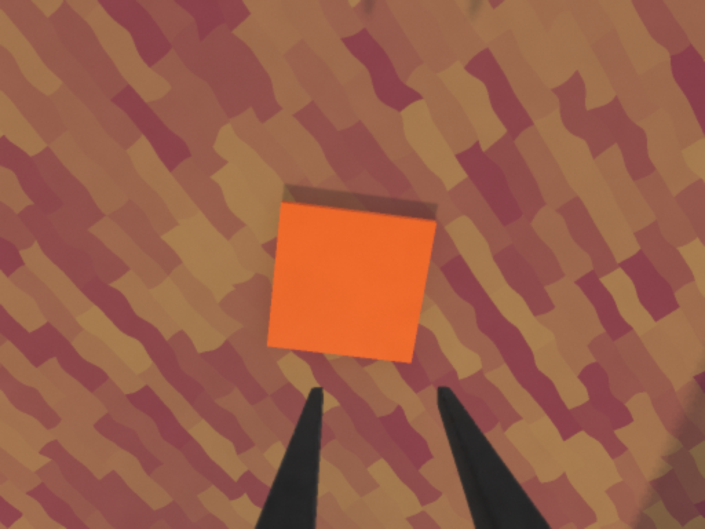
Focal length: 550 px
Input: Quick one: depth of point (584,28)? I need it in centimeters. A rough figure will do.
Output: Roughly 18 cm.
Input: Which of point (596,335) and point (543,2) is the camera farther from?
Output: Point (596,335).
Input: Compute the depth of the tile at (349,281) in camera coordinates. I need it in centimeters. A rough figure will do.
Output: Roughly 20 cm.
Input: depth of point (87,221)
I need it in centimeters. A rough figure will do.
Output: Roughly 20 cm.
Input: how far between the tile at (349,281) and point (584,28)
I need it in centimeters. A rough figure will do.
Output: Roughly 12 cm.
